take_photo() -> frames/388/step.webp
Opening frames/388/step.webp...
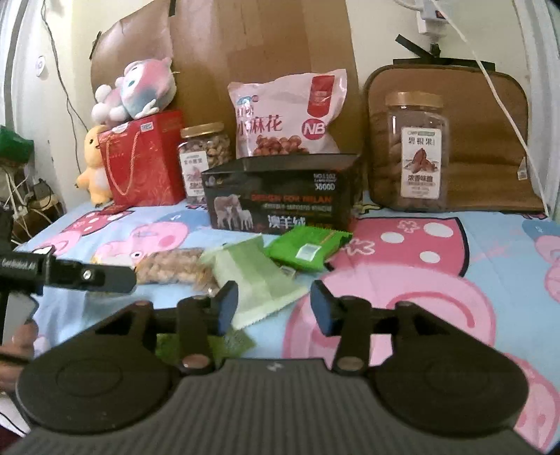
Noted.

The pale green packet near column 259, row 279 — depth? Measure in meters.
0.215 metres.
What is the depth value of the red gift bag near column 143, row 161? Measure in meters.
0.488 metres.
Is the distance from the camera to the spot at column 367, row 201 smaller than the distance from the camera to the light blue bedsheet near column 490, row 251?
No.
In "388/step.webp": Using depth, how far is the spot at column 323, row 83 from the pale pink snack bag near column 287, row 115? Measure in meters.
0.097 metres.
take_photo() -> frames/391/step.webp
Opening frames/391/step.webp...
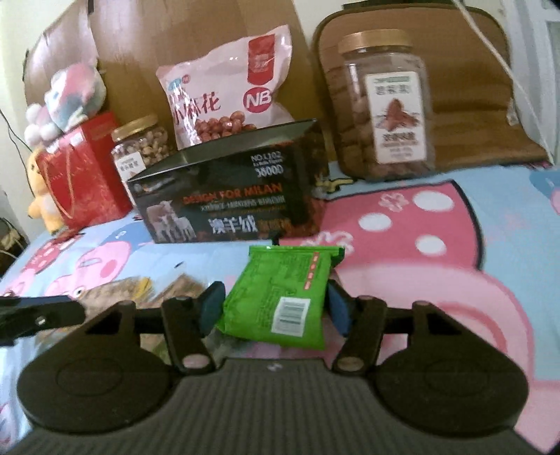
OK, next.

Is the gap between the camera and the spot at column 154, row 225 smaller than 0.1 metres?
No.
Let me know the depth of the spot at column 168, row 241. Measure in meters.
0.279 metres.
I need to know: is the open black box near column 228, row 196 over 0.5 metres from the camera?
No.
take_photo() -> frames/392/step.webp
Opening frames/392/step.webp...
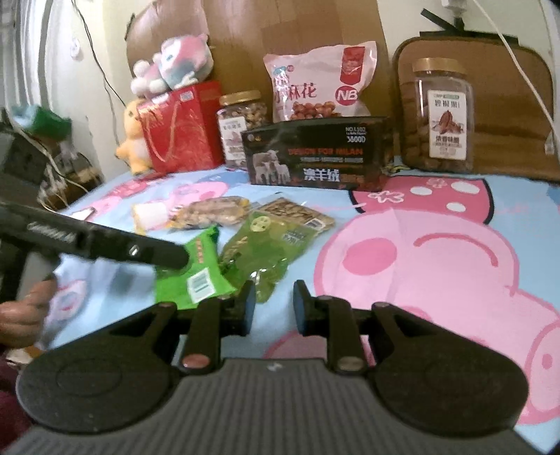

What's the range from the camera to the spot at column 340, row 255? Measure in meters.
0.199 metres.
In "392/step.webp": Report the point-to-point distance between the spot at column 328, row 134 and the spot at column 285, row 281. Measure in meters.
0.191 metres.
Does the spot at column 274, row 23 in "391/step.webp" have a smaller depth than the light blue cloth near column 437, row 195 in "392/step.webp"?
No.
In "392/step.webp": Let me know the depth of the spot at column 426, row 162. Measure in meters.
0.326 metres.
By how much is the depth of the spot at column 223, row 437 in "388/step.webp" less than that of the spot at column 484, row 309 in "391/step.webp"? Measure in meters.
0.075 metres.
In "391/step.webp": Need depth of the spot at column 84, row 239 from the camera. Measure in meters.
0.378 metres.
